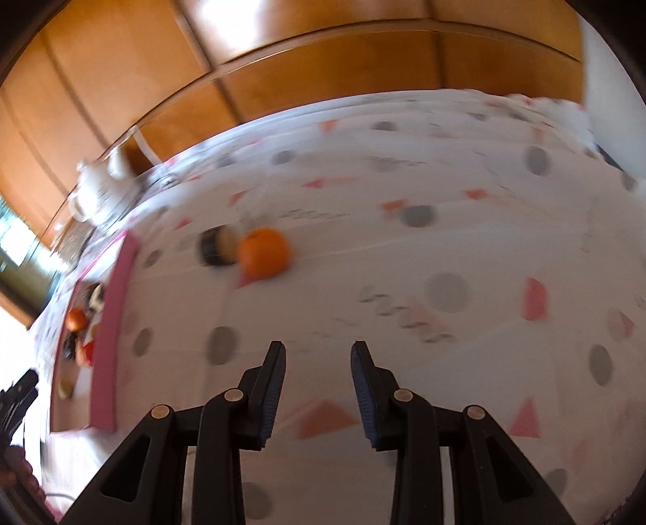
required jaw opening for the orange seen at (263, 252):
3.9 cm.
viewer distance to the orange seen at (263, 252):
17.7 cm.
